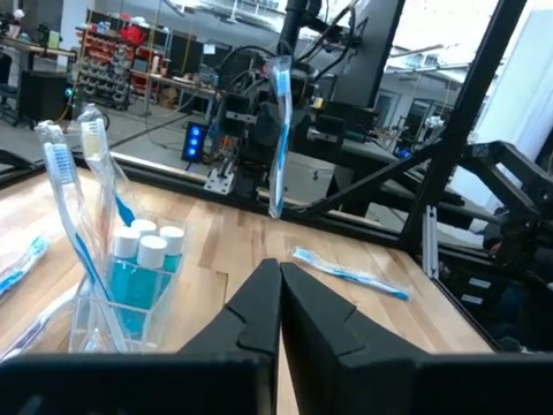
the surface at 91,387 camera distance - 1.4 in
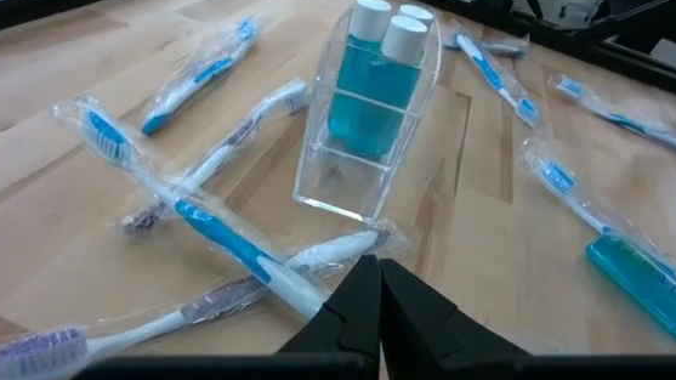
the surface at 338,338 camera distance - 2.5 in
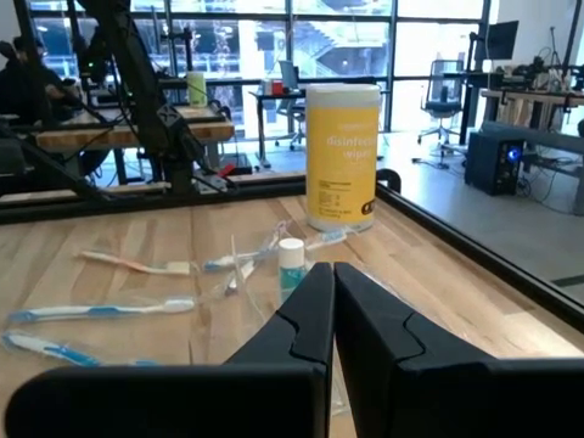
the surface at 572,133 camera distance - 119.8 in
